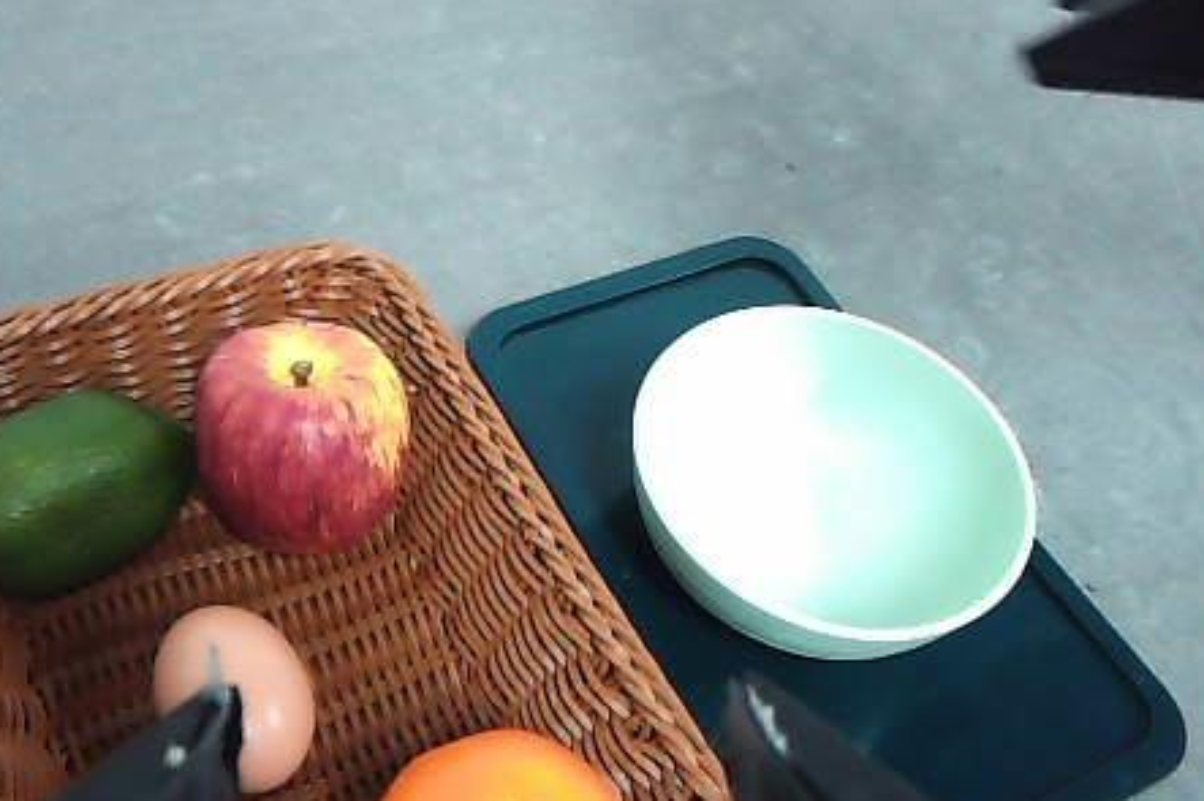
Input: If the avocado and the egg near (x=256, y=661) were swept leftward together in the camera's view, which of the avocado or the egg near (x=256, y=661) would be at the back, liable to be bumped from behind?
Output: the egg
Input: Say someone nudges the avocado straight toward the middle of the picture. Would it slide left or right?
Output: right
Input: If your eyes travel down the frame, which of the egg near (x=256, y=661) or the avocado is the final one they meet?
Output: the egg
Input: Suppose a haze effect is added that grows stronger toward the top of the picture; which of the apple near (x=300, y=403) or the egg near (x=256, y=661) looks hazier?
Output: the apple
